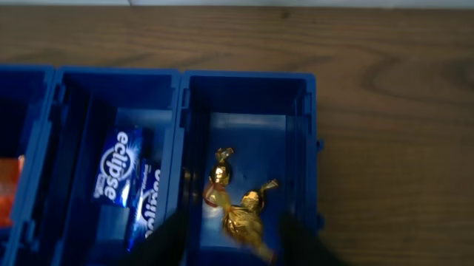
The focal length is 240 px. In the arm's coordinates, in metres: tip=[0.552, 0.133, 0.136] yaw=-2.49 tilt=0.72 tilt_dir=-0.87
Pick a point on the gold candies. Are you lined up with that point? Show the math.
Gold candies: at (244, 210)
Where the gripper would land, going straight down: (242, 199)
Gap right in the picture ≈ 0.003 m
Gap up in the picture ≈ -0.011 m
Picture right, in the arm's axes = (cos(yaw), sin(yaw)) = (cos(-2.49), sin(-2.49)) = (-0.795, -0.606)
Picture up, in the arm's axes = (-sin(yaw), cos(yaw)) = (0.606, -0.795)
Move = gap right * picture right + gap up * picture up = 0.003 * (-0.795, -0.606) + (-0.011) * (0.606, -0.795) = (-0.009, 0.007) m
New position = tip + move = (0.552, 0.133) + (-0.009, 0.007) = (0.543, 0.140) m
Distance to move = sqrt((-0.009)^2 + 0.007^2) = 0.011 m
Lined up (within 0.02 m)? 0.011 < 0.02, so yes
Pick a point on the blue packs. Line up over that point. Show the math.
Blue packs: at (118, 174)
Where the gripper would land, going straight down: (242, 199)
Gap right in the picture ≈ -0.113 m
Gap up in the picture ≈ 0.020 m
Picture right, in the arm's axes = (cos(yaw), sin(yaw)) = (cos(-2.49), sin(-2.49)) = (-0.795, -0.606)
Picture up, in the arm's axes = (-sin(yaw), cos(yaw)) = (0.606, -0.795)
Move = gap right * picture right + gap up * picture up = -0.113 * (-0.795, -0.606) + 0.020 * (0.606, -0.795) = (0.102, 0.053) m
New position = tip + move = (0.552, 0.133) + (0.102, 0.053) = (0.654, 0.186) m
Distance to move = sqrt(0.102^2 + 0.053^2) = 0.115 m
Already lined up (within 0.02 m)? 0.115 >= 0.02, so no
